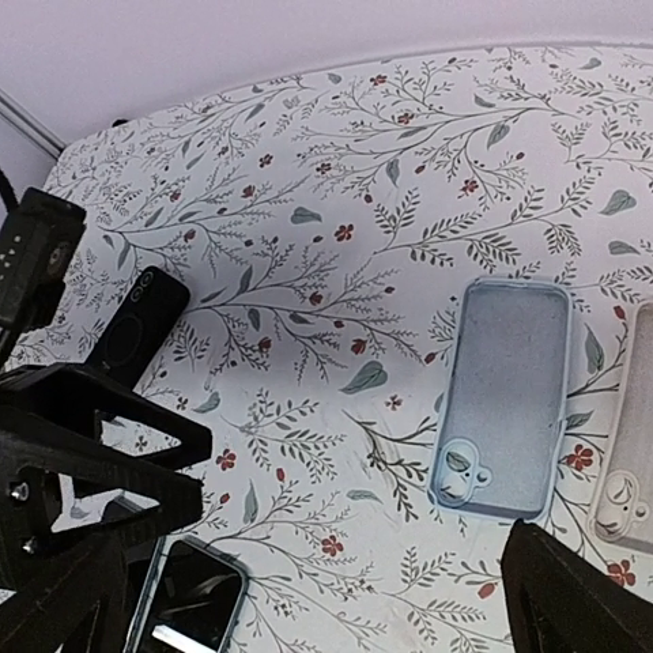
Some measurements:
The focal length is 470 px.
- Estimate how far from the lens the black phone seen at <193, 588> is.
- I'd say 29.4 cm.
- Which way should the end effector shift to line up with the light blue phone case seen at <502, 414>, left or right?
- Hmm, right.
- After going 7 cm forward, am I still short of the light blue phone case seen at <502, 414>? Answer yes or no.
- yes
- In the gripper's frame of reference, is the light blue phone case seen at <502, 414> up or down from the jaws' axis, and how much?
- It's 7.4 cm down.
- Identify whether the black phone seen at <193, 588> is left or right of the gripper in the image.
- Left.
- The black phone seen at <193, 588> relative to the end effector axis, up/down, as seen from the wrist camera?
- Roughly 21.1 cm down.
